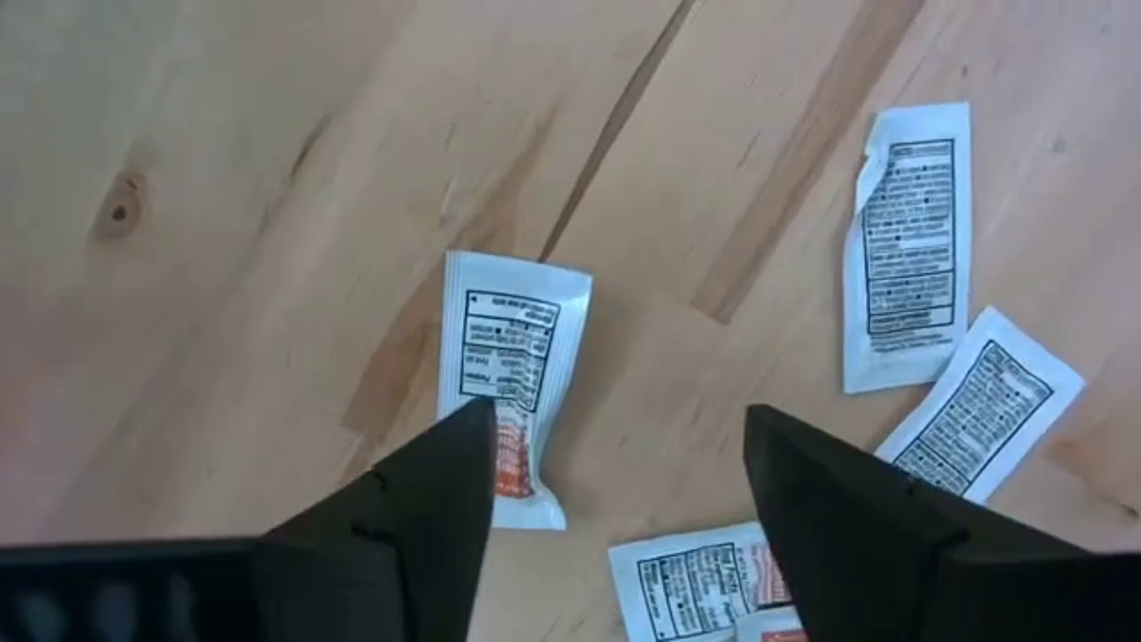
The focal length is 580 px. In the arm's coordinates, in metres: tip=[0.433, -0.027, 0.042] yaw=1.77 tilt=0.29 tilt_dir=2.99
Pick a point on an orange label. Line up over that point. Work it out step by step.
Orange label: at (512, 466)
Spot straight below the gripper: (608, 401)
Offset right in the image: about -0.022 m
Offset up in the image: about -0.015 m
Image right, in the arm's axes = (cos(yaw), sin(yaw)) = (cos(1.77), sin(1.77)) = (-0.198, 0.980)
Image up, in the arm's axes = (-sin(yaw), cos(yaw)) = (-0.980, -0.198)
Move = offset right * image right + offset up * image up = -0.022 * (-0.198, 0.980) + (-0.015) * (-0.980, -0.198) = (0.019, -0.019) m
New position = tip + move = (0.433, -0.027) + (0.019, -0.019) = (0.452, -0.046) m
Length of the move = sqrt(0.019^2 + (-0.019)^2) = 0.027 m
Lined up already (within 0.02 m)? 0.027 >= 0.02, so no
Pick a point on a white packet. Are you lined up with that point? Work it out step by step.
White packet: at (517, 302)
Spot straight below the gripper: (608, 401)
Offset right in the image: about -0.021 m
Offset up in the image: about 0.024 m
Image right, in the arm's axes = (cos(yaw), sin(yaw)) = (cos(1.77), sin(1.77)) = (-0.198, 0.980)
Image up, in the arm's axes = (-sin(yaw), cos(yaw)) = (-0.980, -0.198)
Move = offset right * image right + offset up * image up = -0.021 * (-0.198, 0.980) + 0.024 * (-0.980, -0.198) = (-0.019, -0.025) m
New position = tip + move = (0.433, -0.027) + (-0.019, -0.025) = (0.414, -0.052) m
Length of the move = sqrt((-0.019)^2 + (-0.025)^2) = 0.031 m
Lined up (within 0.02 m)? 0.031 >= 0.02, so no
